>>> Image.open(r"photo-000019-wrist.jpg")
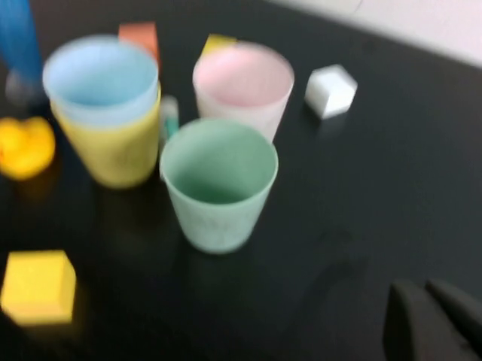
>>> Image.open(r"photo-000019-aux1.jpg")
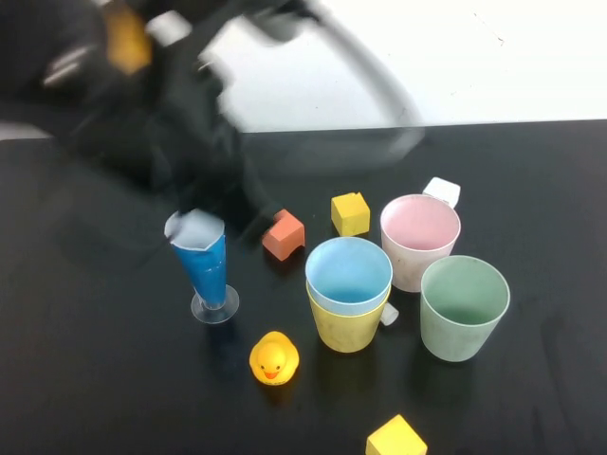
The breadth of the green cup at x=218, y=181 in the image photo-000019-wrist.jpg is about 79mm.
